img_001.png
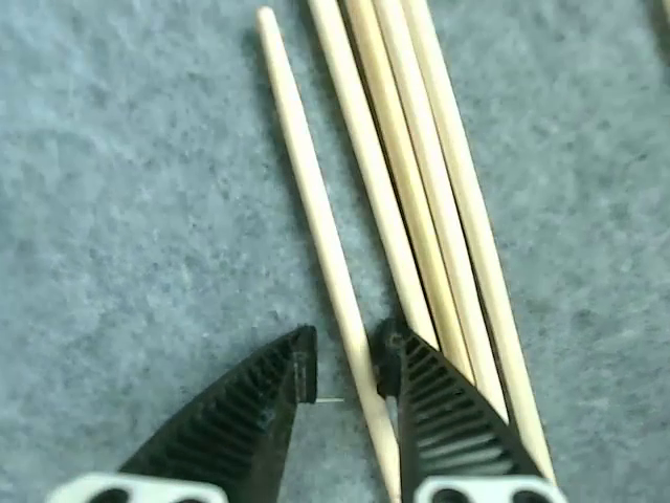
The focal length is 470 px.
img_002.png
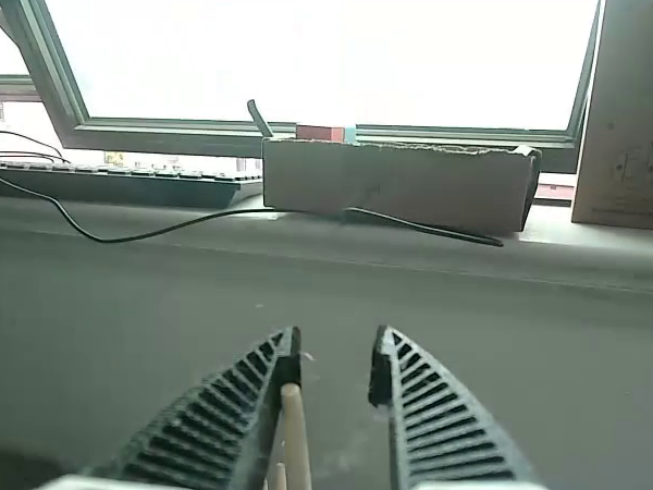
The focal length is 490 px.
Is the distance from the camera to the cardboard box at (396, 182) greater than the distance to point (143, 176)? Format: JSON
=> {"answer": false}
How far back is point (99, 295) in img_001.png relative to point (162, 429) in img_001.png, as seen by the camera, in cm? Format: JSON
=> {"answer_cm": 2.7}
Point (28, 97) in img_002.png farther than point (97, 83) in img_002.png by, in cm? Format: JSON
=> {"answer_cm": 14.2}
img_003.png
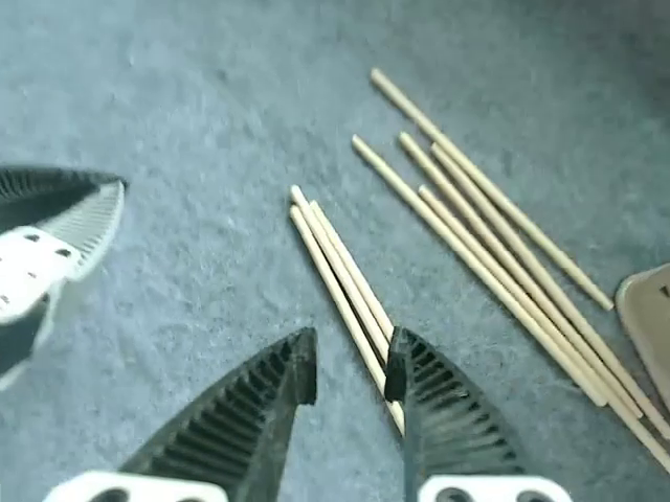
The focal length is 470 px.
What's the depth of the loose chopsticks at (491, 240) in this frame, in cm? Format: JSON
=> {"answer_cm": 25.4}
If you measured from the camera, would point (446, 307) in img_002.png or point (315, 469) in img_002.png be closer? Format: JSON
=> {"answer": "point (446, 307) in img_002.png"}
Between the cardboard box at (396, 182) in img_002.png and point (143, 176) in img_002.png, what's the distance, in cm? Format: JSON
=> {"answer_cm": 19.4}
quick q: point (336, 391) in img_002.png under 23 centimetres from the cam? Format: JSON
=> {"answer": false}
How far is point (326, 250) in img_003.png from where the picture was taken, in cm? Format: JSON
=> {"answer_cm": 24.7}
